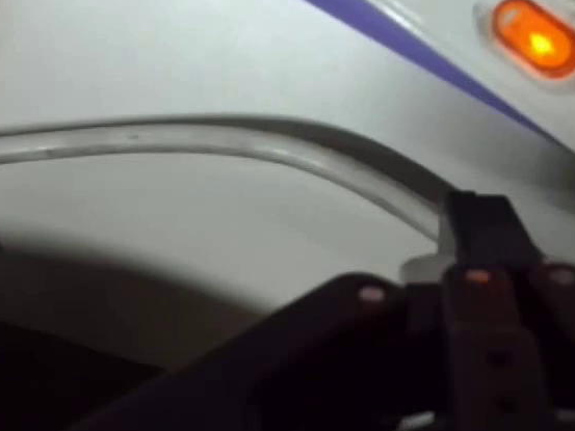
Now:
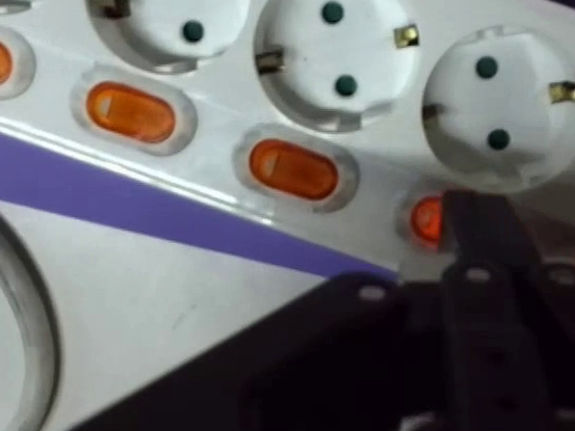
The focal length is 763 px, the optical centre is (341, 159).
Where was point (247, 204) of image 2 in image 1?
out of view
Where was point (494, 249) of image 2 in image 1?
on the gripper
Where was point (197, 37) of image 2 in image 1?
out of view
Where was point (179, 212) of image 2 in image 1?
out of view
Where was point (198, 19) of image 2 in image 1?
out of view
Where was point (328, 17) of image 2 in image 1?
out of view
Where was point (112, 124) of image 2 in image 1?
out of view
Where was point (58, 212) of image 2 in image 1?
out of view
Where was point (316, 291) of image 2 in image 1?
on the gripper
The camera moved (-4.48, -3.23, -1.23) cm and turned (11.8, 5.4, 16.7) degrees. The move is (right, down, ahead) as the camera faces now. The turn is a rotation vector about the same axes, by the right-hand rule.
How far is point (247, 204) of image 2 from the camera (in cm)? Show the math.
Match in image 1: out of view, so can't triangulate
Depth: about 18.9 cm
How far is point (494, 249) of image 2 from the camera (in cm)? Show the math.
Match in image 1: it moves with the camera, so can't triangulate
Depth: about 14.0 cm
